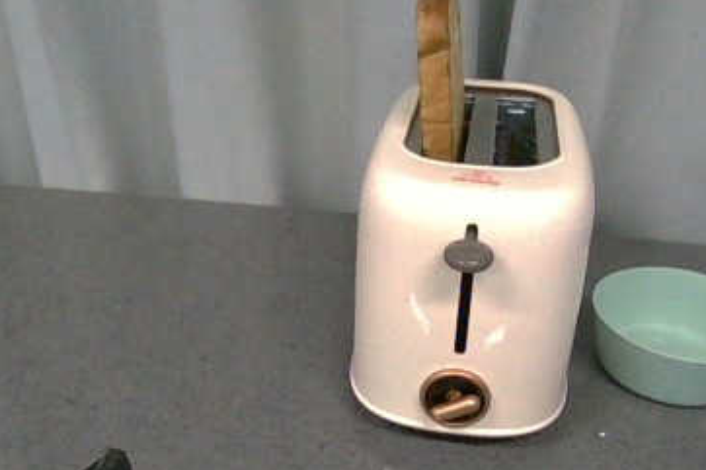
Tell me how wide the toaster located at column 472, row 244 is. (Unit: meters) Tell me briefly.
Probably around 0.120 meters.

